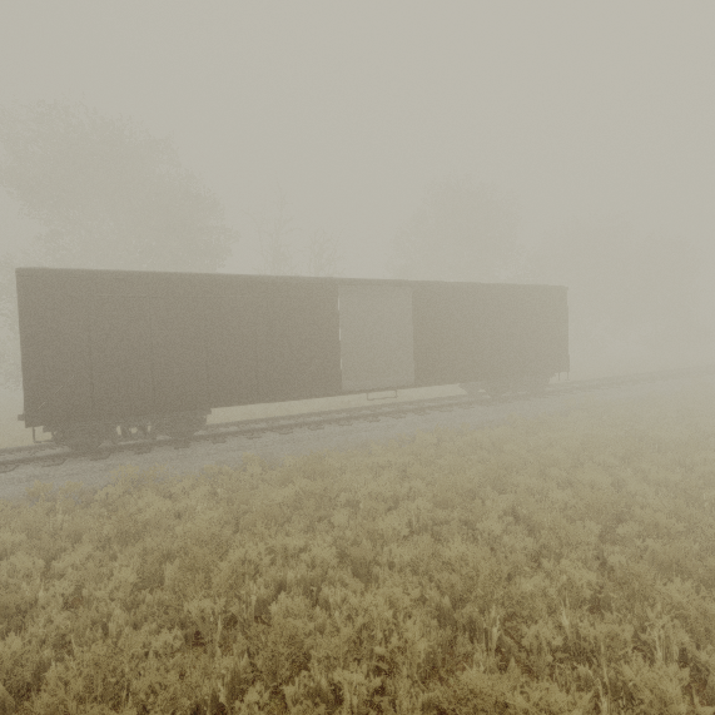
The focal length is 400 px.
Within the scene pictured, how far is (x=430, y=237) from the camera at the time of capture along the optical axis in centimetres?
3476

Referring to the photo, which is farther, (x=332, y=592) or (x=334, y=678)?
(x=332, y=592)

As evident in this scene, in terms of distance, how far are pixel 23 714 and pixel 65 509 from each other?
17.7 ft

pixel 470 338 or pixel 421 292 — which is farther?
pixel 470 338

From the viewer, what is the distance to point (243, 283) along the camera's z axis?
449 inches

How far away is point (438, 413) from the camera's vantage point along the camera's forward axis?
48.8 feet

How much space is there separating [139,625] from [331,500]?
3871mm

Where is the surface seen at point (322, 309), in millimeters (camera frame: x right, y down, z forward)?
(-1075, -1478, 12380)

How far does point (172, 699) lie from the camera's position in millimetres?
4118

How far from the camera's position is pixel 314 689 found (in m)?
3.92

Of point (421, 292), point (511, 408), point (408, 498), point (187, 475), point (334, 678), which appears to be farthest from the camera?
point (511, 408)

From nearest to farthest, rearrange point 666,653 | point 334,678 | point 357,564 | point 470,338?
point 334,678 → point 666,653 → point 357,564 → point 470,338

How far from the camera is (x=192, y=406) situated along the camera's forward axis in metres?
10.9

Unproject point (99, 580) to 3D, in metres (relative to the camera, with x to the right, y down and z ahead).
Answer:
(-3.75, 3.24, 5.94)

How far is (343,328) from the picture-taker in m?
16.4

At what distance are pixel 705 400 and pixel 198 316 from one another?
19.4 metres

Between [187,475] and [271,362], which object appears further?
[271,362]

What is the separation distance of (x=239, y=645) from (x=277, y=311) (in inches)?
345

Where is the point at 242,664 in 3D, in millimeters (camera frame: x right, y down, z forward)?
(-1153, 3078, 4086)

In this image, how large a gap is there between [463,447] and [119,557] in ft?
28.1

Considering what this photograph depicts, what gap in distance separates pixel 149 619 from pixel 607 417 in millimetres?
14861

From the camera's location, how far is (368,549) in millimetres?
6159

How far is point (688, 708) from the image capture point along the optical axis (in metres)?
3.18
